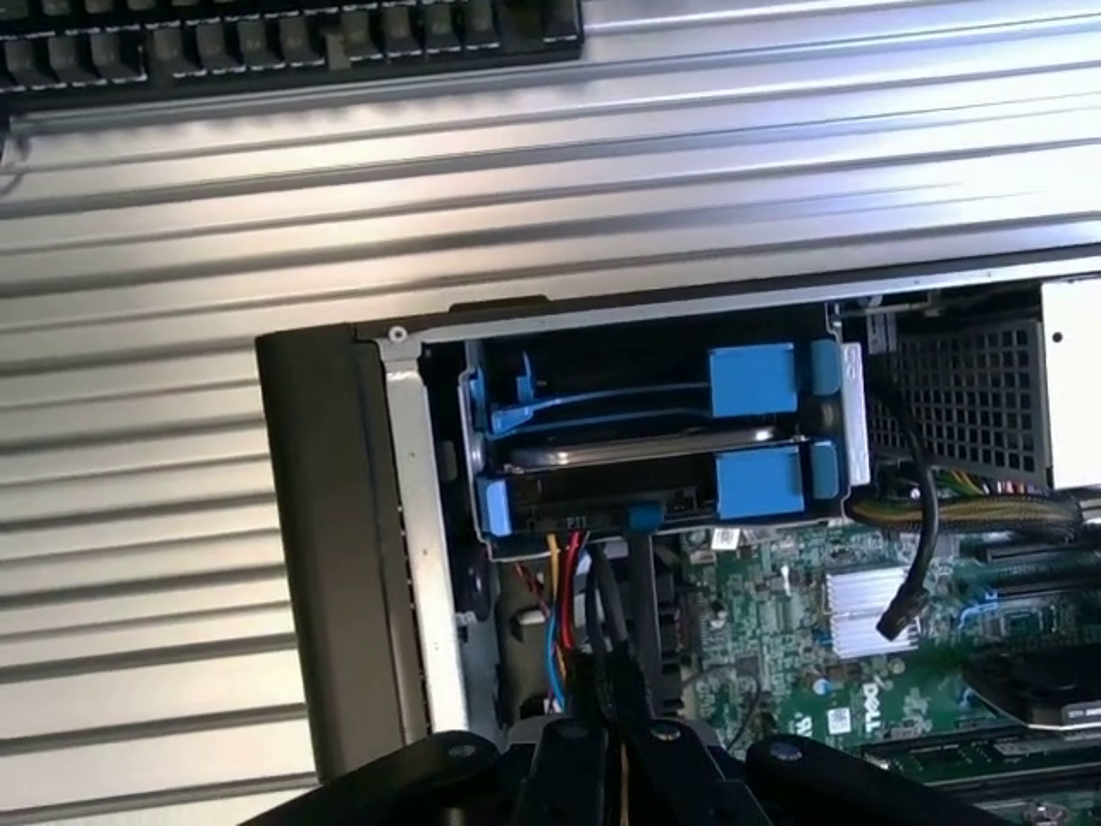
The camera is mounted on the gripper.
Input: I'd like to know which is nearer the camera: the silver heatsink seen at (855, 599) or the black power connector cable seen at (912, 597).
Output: the black power connector cable
